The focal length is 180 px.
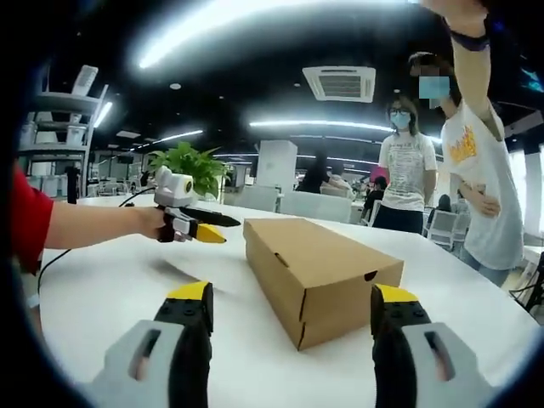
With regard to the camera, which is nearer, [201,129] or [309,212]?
[309,212]

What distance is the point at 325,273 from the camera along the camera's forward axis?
162mm

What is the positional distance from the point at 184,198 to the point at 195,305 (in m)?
0.27

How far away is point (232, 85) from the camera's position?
7.688 feet

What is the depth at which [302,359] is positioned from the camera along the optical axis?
0.14 metres

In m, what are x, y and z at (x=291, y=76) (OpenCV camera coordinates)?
(0.106, -1.899, 2.083)

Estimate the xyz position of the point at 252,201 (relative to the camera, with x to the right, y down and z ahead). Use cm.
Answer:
(-26.8, -4.6, 154.4)

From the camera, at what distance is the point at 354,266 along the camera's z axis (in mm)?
180

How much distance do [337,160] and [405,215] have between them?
3971 mm

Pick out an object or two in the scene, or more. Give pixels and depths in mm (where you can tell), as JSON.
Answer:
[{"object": "table", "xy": [110, 280]}, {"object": "potted plant", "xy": [191, 161], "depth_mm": 621}, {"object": "box", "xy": [319, 272], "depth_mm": 162}]

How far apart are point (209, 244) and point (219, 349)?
1.120 feet

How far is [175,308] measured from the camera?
0.231ft

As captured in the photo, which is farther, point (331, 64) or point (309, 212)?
point (331, 64)

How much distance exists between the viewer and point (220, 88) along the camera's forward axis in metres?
2.42

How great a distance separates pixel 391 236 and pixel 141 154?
6.33 m

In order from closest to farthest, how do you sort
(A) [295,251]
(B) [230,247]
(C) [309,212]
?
(A) [295,251]
(B) [230,247]
(C) [309,212]

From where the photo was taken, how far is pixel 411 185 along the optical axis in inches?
36.63

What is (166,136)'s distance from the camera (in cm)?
423.2
